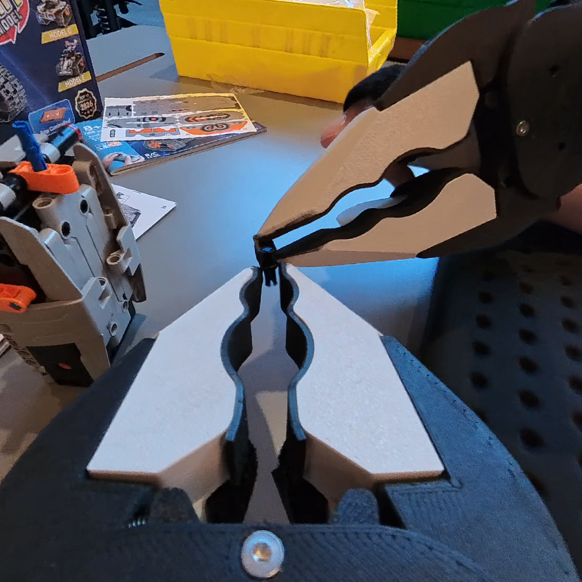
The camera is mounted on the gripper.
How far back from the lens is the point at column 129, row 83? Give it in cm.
51.9
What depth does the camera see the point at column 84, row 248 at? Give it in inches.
6.0
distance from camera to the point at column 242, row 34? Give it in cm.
47.3
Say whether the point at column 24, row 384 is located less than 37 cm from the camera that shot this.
Yep
